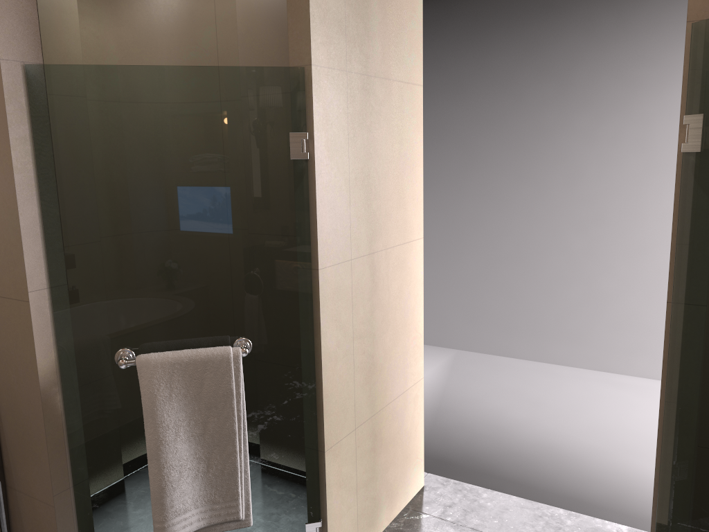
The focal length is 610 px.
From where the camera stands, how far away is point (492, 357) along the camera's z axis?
4.63 meters

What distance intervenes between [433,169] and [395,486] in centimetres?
270

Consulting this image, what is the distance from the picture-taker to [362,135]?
2.15 meters

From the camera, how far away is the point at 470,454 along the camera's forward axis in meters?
3.16

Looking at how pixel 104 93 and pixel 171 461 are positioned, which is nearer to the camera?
pixel 171 461

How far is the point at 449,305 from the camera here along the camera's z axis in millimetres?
4789

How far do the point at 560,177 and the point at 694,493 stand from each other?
86.9 inches

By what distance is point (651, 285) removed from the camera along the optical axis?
13.2 feet

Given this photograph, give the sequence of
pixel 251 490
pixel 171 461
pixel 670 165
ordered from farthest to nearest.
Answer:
1. pixel 251 490
2. pixel 670 165
3. pixel 171 461

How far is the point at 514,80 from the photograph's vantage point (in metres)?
4.25

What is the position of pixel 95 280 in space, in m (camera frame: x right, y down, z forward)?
(-1.91, 0.10, 4.53)

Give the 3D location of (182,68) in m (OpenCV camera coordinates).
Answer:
(-1.45, -1.66, 5.19)

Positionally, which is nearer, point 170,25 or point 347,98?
point 347,98

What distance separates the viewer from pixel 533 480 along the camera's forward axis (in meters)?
2.89

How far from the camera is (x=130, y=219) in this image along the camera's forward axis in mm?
4850

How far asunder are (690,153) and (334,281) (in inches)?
125

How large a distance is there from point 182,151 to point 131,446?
7.82 feet

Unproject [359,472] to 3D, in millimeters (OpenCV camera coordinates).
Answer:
(20, 776, 2314)

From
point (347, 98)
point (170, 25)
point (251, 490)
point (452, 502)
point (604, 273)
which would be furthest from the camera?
point (251, 490)

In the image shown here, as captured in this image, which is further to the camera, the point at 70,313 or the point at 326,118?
the point at 70,313

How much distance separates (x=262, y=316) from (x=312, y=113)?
11.2 feet

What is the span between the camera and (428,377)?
425 cm

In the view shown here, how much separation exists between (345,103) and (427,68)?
2.74 meters
